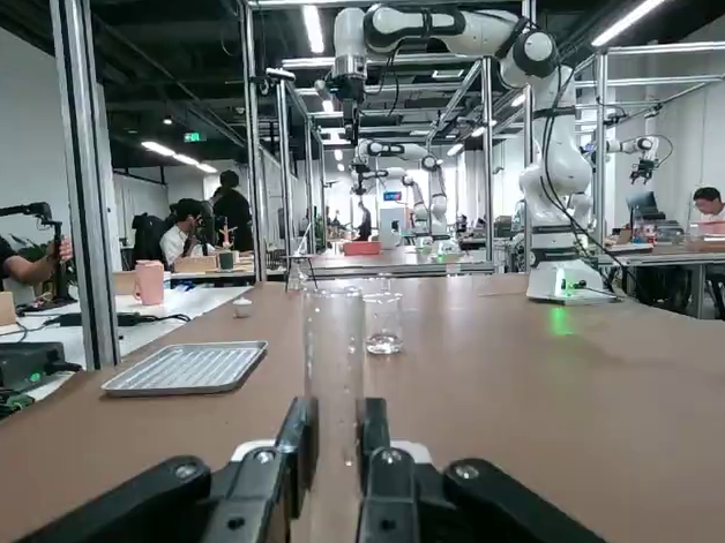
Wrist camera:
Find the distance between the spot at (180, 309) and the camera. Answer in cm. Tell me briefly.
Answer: Relative to the camera, the spot at (180, 309) sits at a depth of 139.6 cm.
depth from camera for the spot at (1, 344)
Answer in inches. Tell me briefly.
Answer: The distance between the lens and the spot at (1, 344) is 29.8 in.
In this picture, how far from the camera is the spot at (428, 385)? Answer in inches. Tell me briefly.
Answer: The camera sees the spot at (428, 385) at a depth of 24.3 in.
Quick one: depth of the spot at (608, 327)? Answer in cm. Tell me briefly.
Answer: From where the picture was taken, the spot at (608, 327) is about 89.7 cm away.
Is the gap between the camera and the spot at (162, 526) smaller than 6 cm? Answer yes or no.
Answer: no
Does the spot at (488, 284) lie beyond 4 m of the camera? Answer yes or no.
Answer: no
